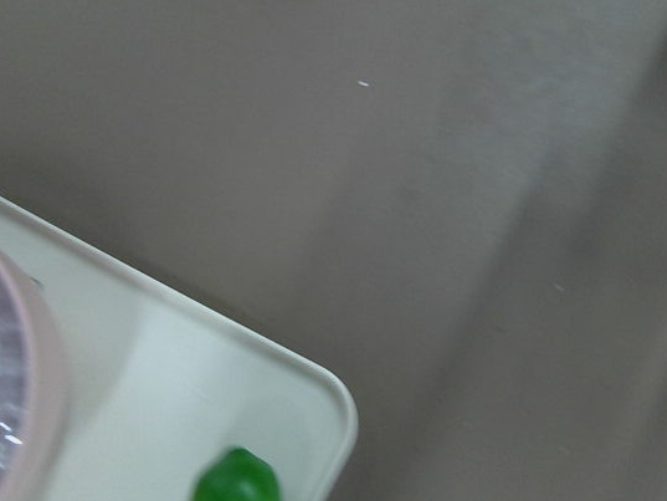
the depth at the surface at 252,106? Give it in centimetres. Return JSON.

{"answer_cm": 38.1}

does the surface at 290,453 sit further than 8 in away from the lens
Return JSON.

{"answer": true}

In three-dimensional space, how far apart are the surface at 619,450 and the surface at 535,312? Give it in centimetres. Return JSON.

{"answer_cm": 9.1}

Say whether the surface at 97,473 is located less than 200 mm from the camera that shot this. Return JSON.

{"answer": false}

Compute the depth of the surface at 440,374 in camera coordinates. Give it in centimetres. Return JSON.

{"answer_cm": 34.0}

